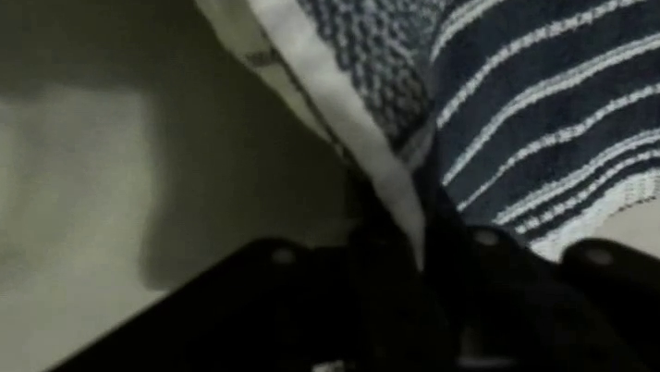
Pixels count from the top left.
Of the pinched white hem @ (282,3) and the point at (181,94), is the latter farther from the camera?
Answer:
Yes
